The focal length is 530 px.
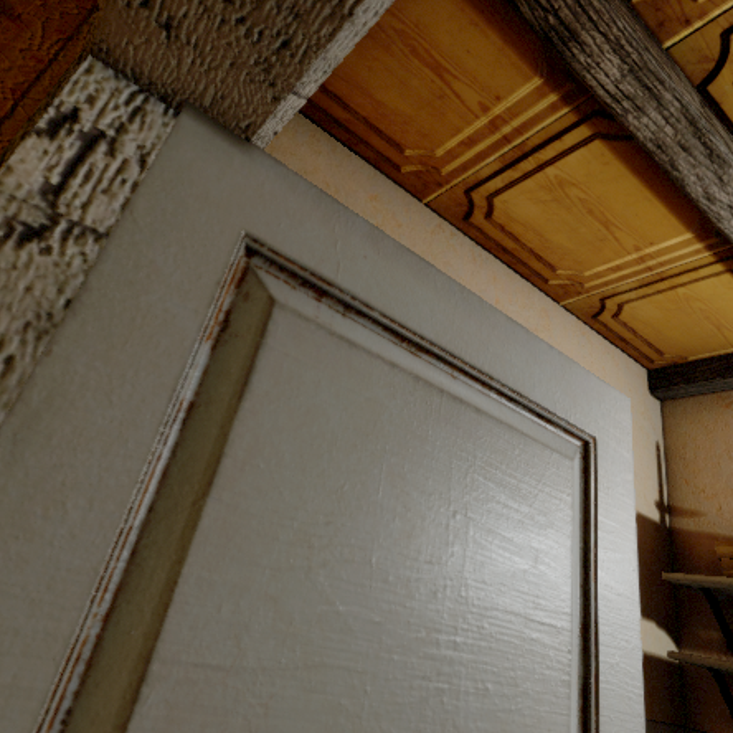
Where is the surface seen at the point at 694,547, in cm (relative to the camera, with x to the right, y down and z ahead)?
(141, 76, 236)

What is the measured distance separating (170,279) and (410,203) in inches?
55.3

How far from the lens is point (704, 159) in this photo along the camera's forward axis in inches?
54.3

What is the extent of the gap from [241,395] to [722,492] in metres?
2.43

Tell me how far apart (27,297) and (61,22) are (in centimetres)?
111

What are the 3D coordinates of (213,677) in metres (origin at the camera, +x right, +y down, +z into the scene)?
(-0.16, 0.32, 0.58)

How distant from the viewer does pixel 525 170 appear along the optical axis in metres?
1.68

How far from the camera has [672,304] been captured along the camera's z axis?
217 centimetres

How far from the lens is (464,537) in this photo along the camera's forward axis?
84 centimetres

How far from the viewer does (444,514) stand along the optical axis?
2.69 ft

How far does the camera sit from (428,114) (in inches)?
61.4

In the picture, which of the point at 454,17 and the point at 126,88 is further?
the point at 454,17

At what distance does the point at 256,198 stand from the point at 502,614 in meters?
0.72

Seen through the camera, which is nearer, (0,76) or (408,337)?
(408,337)

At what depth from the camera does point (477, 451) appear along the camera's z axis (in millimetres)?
893

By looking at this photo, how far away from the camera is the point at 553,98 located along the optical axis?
142cm

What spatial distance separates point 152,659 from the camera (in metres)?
0.55

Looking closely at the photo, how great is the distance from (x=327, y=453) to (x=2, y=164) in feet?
1.97

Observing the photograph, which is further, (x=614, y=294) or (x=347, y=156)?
(x=614, y=294)

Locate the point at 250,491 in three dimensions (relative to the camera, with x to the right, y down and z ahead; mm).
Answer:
(-137, 143, 644)

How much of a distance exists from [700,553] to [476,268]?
5.10 feet

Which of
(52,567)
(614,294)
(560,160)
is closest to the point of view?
(52,567)

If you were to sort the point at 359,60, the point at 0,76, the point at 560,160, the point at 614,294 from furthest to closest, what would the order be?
the point at 614,294, the point at 560,160, the point at 359,60, the point at 0,76
